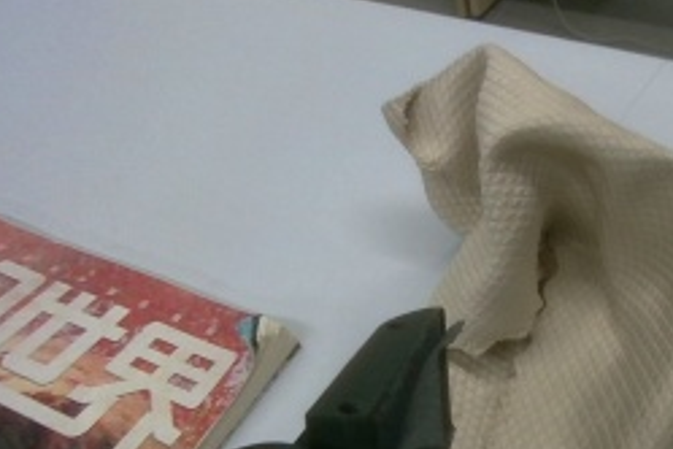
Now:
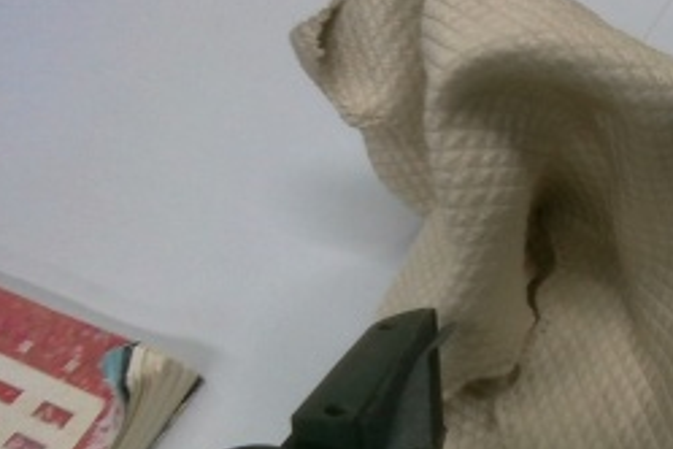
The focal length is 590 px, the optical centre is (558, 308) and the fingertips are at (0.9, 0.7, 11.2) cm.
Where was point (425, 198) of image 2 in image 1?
[465, 222]
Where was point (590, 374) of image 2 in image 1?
[580, 341]
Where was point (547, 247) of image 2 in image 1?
[552, 258]
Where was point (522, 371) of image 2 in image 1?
[533, 339]
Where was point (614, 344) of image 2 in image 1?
[598, 322]
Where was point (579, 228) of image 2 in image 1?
[575, 246]
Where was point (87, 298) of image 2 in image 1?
[214, 289]
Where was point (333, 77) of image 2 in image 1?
[411, 137]
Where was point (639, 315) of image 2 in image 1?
[615, 302]
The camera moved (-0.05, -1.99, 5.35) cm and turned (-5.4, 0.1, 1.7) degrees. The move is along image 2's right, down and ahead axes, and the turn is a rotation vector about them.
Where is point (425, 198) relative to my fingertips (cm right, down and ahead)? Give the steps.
Match in image 1: (465, 222)
Lens distortion: small
Without the rotation = (465, 222) rotated by (5.4, -0.1, -1.7) degrees = (459, 167)
Shift in x = 459 - 425 = 34 px
Pixels from centre = 459 - 558 = -99 px
Depth = (focal length · move right - pixels from centre · move ahead) / shift = (590 · (-0.05) - (-99) · 5.35) / 34 = (-29.5 - (-529.65)) / 34 = 500.15 / 34 = 14.7 cm
Right of the camera = (x - centre x) · depth / focal length = (425 - 558) · 14.7 / 590 = -3.3 cm
Down from the camera = (y - centre y) · depth / focal length = (198 - 308) · 14.7 / 590 = -2.7 cm
Offset = (right, down, depth) - fingertips = (-3.3, -2.7, 14.7) - (0.9, 0.7, 11.2) = (-4.2, -3.4, 3.5) cm
Between the fingers? no
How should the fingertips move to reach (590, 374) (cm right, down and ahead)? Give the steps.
Match in image 1: (580, 341)
Lens distortion: small
Without the rotation = (580, 341) rotated by (5.4, -0.1, -1.7) degrees = (579, 285)
Shift in y = 285 - 374 = -89 px
Pixels from centre = 285 - 308 = -23 px
Depth = (focal length · move down - pixels from centre · move ahead) / shift = (590 · (-1.99) - (-23) · 5.35) / (-89) = (-1174.1 - (-123.05)) / (-89) = -1051.05 / (-89) = 11.8 cm
Right of the camera = (x - centre x) · depth / focal length = (590 - 558) · 11.8 / 590 = 0.6 cm
Down from the camera = (y - centre y) · depth / focal length = (374 - 308) · 11.8 / 590 = 1.3 cm
Offset = (right, down, depth) - fingertips = (0.6, 1.3, 11.8) - (0.9, 0.7, 11.2) = (-0.3, 0.6, 0.6) cm
Between the fingers? yes
